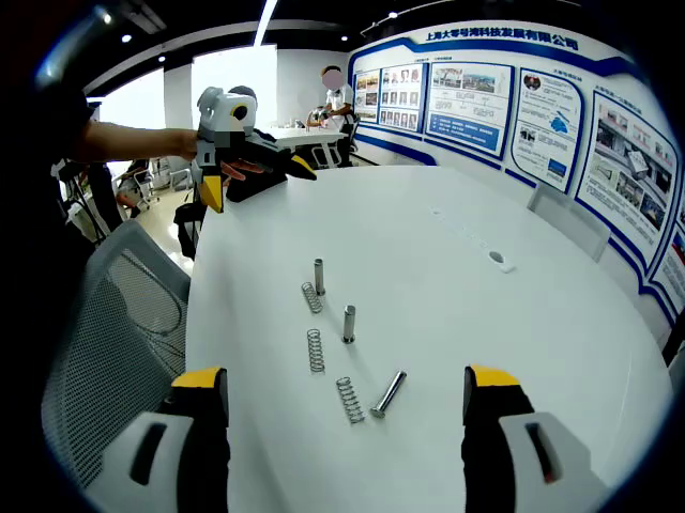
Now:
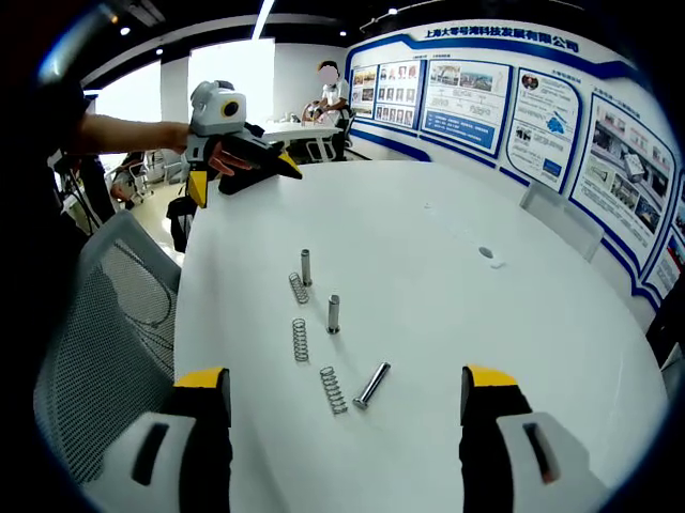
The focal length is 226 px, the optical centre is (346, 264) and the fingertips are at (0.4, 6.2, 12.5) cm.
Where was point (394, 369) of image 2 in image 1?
[410, 378]
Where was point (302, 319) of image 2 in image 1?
[317, 329]
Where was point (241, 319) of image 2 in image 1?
[254, 329]
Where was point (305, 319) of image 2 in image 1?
[320, 329]
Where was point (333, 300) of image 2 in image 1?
[349, 311]
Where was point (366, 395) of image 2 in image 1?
[383, 405]
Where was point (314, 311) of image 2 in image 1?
[328, 320]
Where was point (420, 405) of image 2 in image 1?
[435, 413]
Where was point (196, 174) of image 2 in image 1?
[210, 179]
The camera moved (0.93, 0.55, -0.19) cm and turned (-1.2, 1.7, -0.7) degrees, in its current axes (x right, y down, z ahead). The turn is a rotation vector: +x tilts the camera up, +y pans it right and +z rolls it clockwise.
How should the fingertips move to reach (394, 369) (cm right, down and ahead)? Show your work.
Same point in image 1: (410, 378)
Lens distortion: too large to triangulate
Estimated depth ≈ 23.3 cm
Right of the camera ≈ 5.4 cm
Down from the camera ≈ 11.9 cm
Offset = (right, down, depth) - fingertips = (5.4, 11.9, 23.3) - (0.4, 6.2, 12.5) = (5.0, 5.7, 10.8) cm
Is that point where the fingertips would close? no
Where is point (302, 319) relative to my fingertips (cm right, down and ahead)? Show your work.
Same point in image 1: (317, 329)
Lens distortion: small
Without the rotation = (317, 329) rotated by (1.2, -1.7, 0.7) degrees = (310, 324)
Shift in x = 310 - 302 = 8 px, too small to triangulate
Estimated depth ≈ 27.5 cm
Right of the camera ≈ -5.6 cm
Down from the camera ≈ 6.8 cm
Offset = (right, down, depth) - fingertips = (-5.6, 6.8, 27.5) - (0.4, 6.2, 12.5) = (-6.0, 0.6, 15.0) cm
Is that point where the fingertips would close? no
